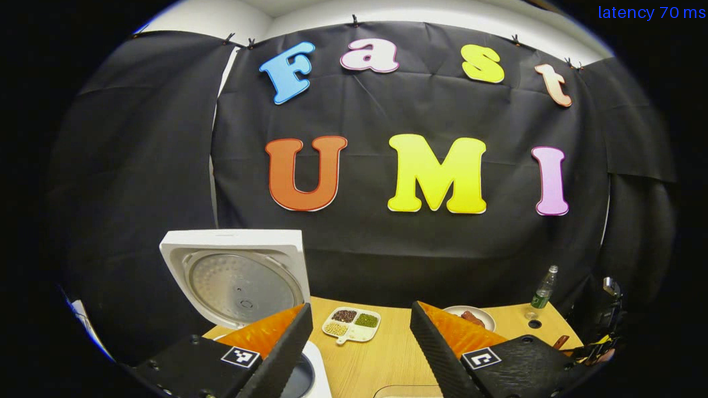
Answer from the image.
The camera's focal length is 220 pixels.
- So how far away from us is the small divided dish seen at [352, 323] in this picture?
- The depth is 51.9 centimeters.
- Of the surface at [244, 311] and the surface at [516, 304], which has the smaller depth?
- The surface at [244, 311] is in front.
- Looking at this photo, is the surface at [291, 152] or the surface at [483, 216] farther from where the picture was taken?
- The surface at [291, 152], it's more distant.
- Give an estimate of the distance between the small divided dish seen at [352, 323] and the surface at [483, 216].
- It comes to 58.9 centimeters.
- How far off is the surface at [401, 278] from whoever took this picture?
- I'd say 69.2 centimeters.
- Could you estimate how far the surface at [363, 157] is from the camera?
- It's roughly 72.2 centimeters from the lens.
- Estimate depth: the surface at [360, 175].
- Depth: 72.6 centimeters.
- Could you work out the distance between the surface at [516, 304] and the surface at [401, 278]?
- About 51.9 centimeters.
